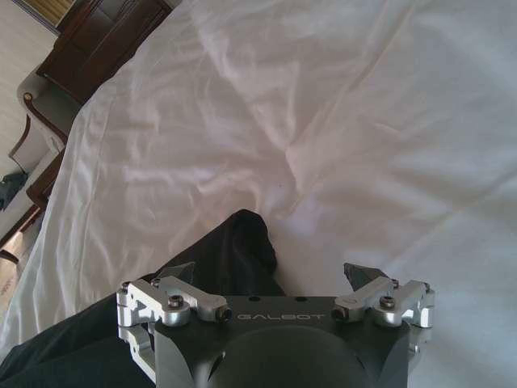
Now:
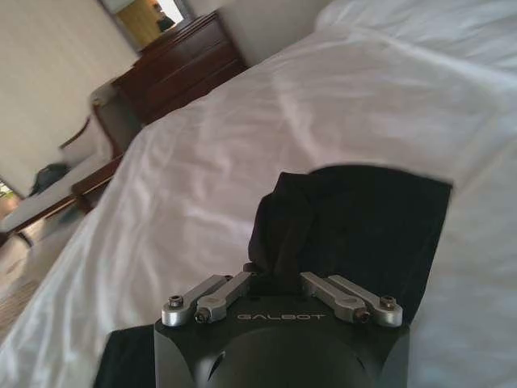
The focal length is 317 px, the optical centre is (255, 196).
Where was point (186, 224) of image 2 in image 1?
[127, 189]
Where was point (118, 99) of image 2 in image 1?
[50, 88]
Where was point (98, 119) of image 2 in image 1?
[37, 114]
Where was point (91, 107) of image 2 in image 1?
[25, 103]
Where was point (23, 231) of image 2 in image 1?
[5, 248]
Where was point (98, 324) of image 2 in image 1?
[63, 311]
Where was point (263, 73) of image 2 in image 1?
[182, 14]
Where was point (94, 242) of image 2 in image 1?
[49, 235]
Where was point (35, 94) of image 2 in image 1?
out of view
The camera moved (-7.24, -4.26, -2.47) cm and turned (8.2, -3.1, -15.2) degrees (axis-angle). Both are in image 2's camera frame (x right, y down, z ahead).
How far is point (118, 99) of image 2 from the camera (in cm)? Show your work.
In image 1: (50, 88)
Lens distortion: small
Corrected for the turn = (50, 88) rotated by (-8.2, 3.1, 15.2) degrees = (109, 95)
Disparity in x = 109 − 118 = -9 px, too small to triangulate
Depth ≈ 304.0 cm
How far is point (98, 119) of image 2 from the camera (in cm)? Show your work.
In image 1: (37, 114)
Lens distortion: small
Corrected for the turn = (37, 114) rotated by (-8.2, 3.1, 15.2) degrees = (90, 114)
Disparity in x = 90 − 98 = -8 px, too small to triangulate
Depth ≈ 276.9 cm
